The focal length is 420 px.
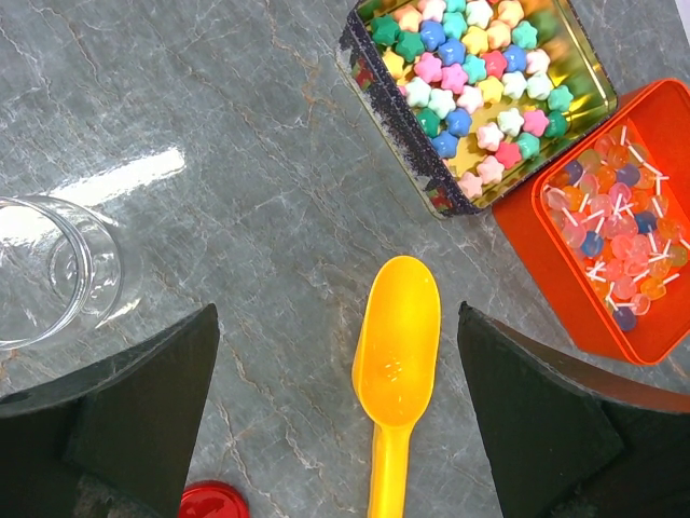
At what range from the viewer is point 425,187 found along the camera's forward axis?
333 millimetres

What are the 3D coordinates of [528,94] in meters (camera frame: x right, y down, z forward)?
(0.162, -0.145, 0.365)

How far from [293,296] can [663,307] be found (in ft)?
1.128

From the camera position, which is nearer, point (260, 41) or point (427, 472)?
point (260, 41)

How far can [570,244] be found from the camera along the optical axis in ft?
1.215

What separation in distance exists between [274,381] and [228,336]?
0.049m

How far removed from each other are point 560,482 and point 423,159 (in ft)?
0.844

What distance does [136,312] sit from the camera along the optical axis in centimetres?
29.4

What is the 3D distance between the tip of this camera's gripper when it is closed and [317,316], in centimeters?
18.1

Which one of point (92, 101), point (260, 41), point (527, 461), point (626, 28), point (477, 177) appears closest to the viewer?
point (527, 461)

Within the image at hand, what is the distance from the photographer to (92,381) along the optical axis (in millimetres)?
86

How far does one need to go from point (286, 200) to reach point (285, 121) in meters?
0.061

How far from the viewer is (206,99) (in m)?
0.309

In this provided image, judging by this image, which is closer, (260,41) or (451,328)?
(260,41)

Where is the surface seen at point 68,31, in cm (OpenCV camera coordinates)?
(-18.8, -15.6, 28.6)

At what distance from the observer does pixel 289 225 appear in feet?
1.059

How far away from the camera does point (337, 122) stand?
33.4 centimetres

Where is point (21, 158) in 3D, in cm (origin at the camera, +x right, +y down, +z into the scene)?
(-21.4, -6.8, 27.7)

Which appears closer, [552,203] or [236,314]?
[236,314]

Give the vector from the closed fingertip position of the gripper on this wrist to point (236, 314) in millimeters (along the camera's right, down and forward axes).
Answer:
(-77, 19, 163)

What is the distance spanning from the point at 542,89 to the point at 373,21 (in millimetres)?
158

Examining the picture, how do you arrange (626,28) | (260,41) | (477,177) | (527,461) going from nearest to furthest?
(527,461)
(260,41)
(477,177)
(626,28)

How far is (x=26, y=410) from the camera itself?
65 millimetres

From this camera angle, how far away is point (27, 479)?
0.197 ft

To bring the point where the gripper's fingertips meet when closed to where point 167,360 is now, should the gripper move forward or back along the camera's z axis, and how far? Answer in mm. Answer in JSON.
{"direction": "back", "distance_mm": 42}

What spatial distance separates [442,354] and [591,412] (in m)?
0.290

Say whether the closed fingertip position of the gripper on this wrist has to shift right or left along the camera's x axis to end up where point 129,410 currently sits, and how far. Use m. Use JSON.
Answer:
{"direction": "left", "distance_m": 0.043}
